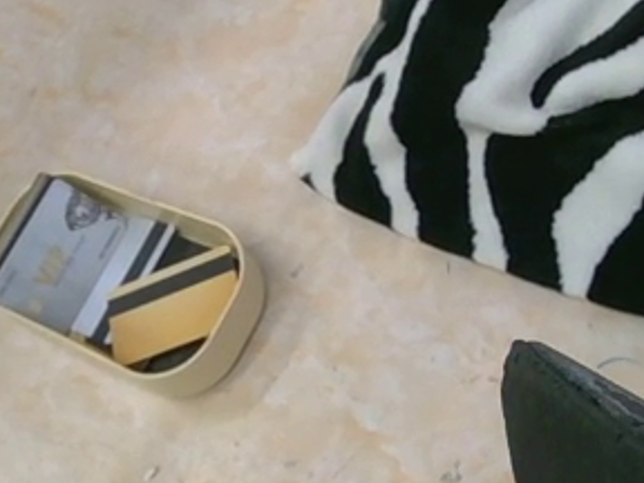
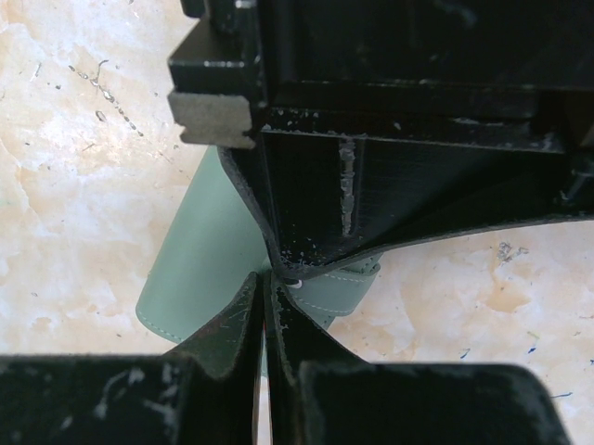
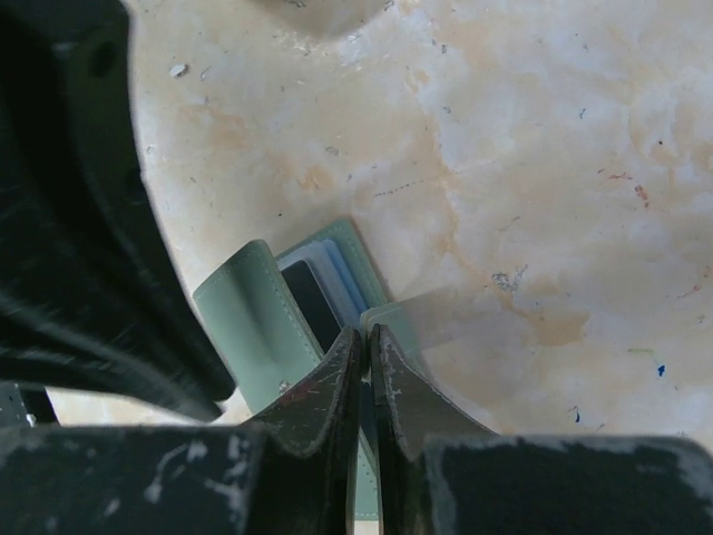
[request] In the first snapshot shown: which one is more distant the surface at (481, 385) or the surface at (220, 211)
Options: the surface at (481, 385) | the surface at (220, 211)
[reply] the surface at (220, 211)
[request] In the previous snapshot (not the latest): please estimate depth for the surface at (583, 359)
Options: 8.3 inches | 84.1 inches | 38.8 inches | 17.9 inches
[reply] 8.3 inches
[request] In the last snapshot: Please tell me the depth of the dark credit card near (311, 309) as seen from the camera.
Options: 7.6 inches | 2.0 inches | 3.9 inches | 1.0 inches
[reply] 7.6 inches
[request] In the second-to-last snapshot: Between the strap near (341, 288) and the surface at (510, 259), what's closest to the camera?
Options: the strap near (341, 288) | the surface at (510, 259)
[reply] the strap near (341, 288)
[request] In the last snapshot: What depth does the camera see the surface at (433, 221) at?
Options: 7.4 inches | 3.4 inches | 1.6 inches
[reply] 7.4 inches
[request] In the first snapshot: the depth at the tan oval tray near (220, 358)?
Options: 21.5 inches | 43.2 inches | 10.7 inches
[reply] 21.5 inches
